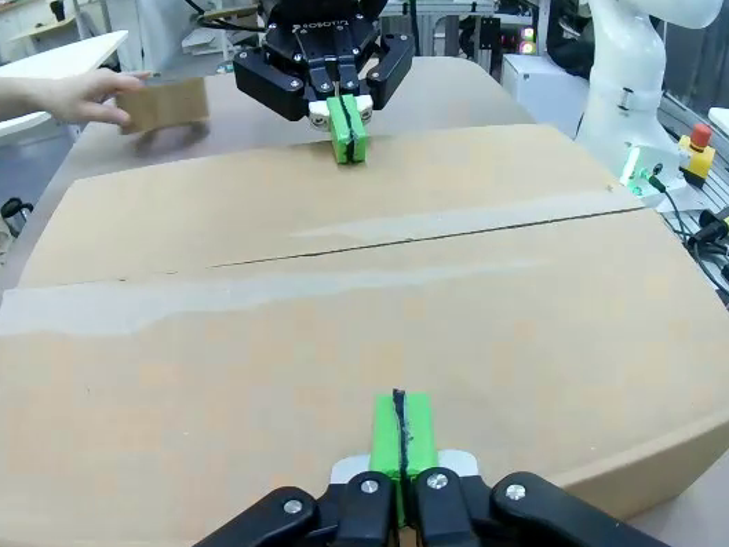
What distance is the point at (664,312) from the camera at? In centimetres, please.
19.2 centimetres
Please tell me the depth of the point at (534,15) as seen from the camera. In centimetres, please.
236.0 centimetres
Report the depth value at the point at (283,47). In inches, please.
11.9 inches
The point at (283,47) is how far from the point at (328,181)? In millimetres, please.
105 millimetres
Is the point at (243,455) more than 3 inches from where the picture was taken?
yes
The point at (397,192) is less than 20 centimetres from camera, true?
no
